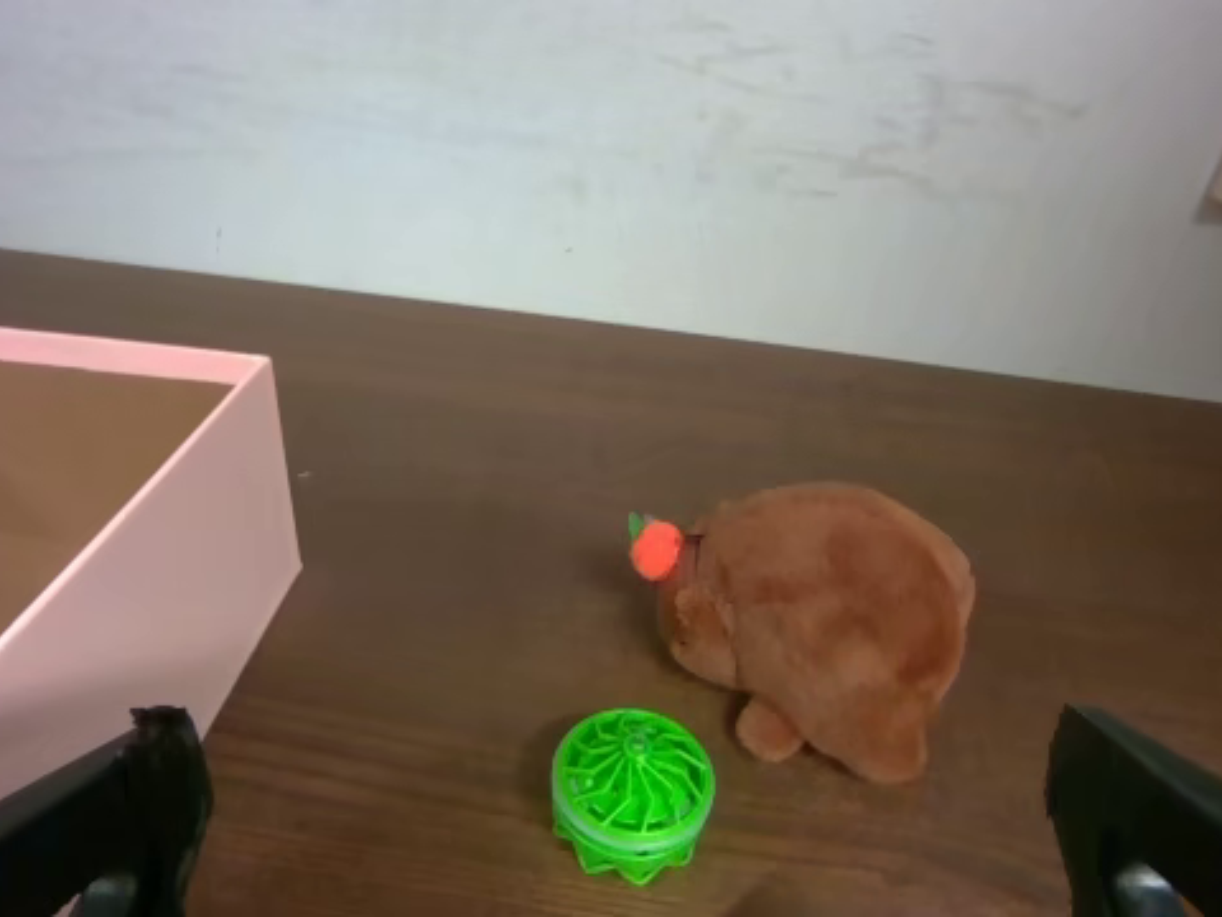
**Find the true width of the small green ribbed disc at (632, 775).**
4.9 cm

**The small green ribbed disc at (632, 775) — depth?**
25.6 cm

